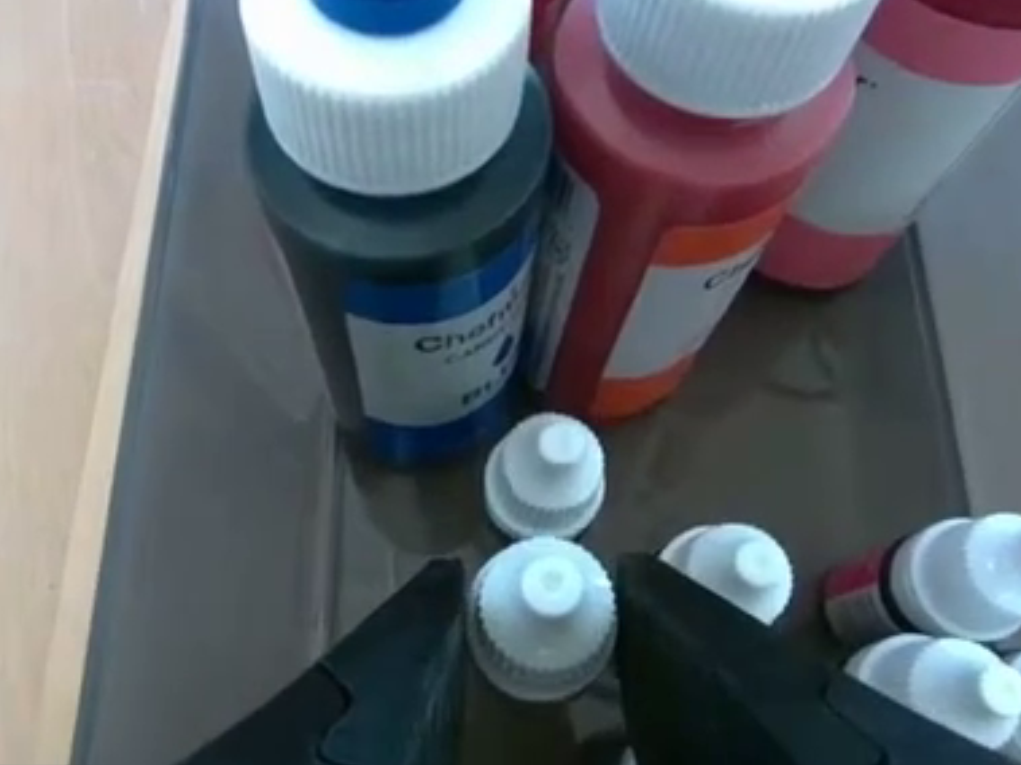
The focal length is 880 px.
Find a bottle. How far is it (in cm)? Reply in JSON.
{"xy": [699, 79], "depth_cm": 9.1}
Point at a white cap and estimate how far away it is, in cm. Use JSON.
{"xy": [734, 22], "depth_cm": 8.5}
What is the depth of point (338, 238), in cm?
10.0
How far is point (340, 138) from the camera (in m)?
0.09
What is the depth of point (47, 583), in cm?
15.6
